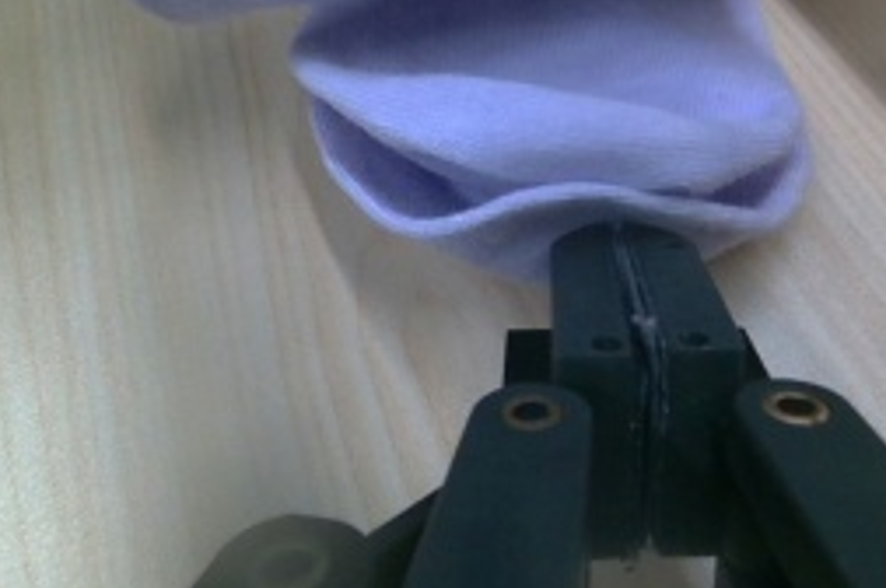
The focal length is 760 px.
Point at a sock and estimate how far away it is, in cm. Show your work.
Location: (551, 92)
Edge pixels: (322, 136), (787, 77)
Size in the image = √((787 − 322)² + (136 − 77)²) = 469 px
Real size ≈ 6.2 cm
Distance from the camera = focal length × real size ÷ size in the image = 760 × 6.2 ÷ 469 = 10.0 cm
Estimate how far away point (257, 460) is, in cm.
10.7
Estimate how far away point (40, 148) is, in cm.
13.7
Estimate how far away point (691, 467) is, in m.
0.07
